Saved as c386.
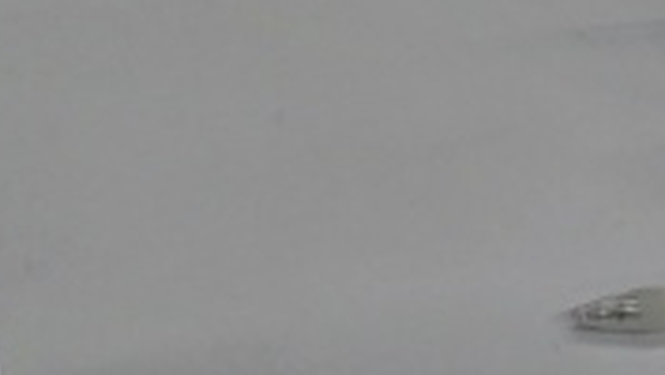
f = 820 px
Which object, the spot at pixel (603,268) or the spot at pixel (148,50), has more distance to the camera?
The spot at pixel (148,50)
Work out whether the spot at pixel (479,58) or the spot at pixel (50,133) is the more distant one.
The spot at pixel (479,58)
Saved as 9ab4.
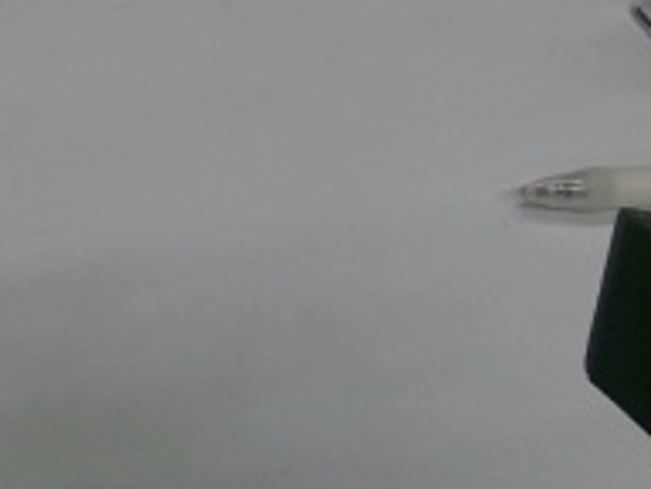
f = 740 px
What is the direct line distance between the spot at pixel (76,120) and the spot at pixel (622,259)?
14.0 cm
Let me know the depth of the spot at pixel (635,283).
9.7 cm
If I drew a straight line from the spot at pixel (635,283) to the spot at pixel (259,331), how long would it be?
9.1 cm
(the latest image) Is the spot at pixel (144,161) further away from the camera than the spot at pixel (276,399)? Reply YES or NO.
YES
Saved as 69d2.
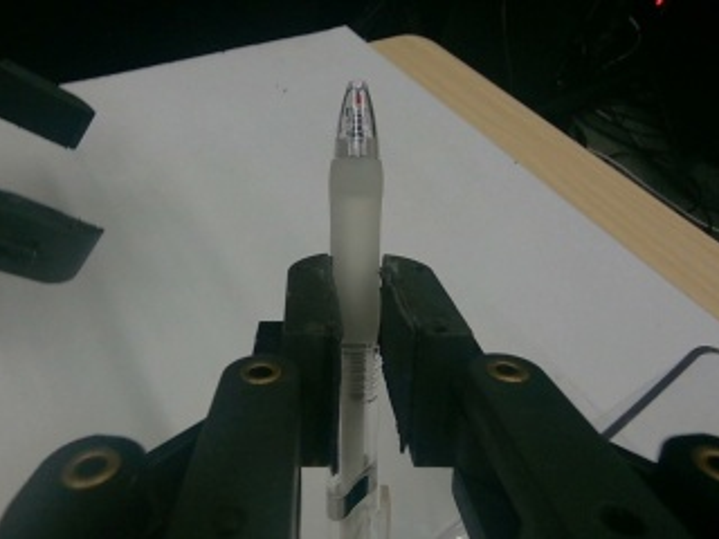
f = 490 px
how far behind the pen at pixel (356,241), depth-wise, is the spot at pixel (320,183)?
20.6 cm
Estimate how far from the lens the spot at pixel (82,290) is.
21.8 cm
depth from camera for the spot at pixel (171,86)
32.9 cm
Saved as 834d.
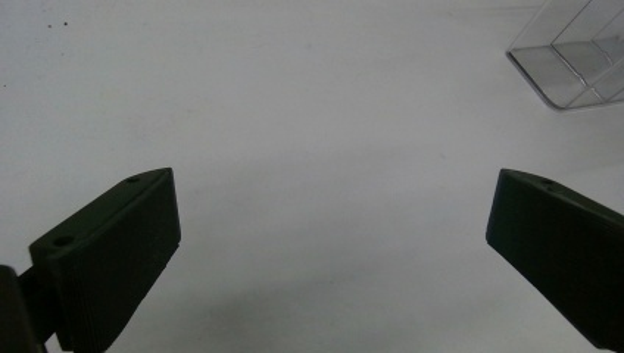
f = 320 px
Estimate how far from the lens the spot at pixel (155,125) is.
15.7 cm
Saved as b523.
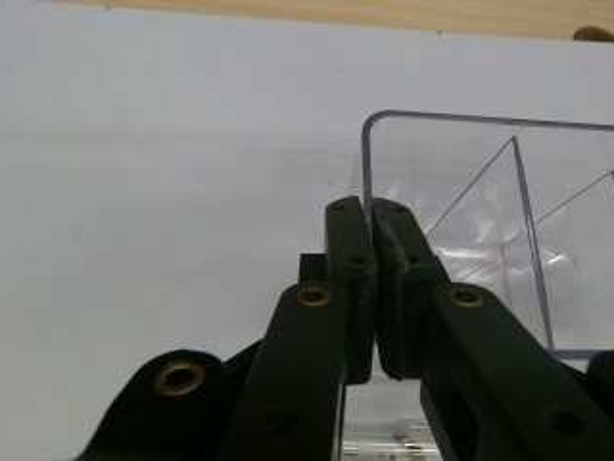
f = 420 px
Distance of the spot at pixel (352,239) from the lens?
9.4 cm
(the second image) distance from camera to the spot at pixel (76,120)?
18.8 cm
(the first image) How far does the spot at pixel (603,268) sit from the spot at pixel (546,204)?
2.6 cm
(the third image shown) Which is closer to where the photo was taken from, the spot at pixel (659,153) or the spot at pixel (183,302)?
The spot at pixel (183,302)
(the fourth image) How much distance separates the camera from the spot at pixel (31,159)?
13.9 cm
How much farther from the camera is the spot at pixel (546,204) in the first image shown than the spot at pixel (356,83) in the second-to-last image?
4.9 cm
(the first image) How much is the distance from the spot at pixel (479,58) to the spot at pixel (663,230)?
8.7 cm
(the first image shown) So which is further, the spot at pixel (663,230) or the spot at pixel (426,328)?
The spot at pixel (663,230)
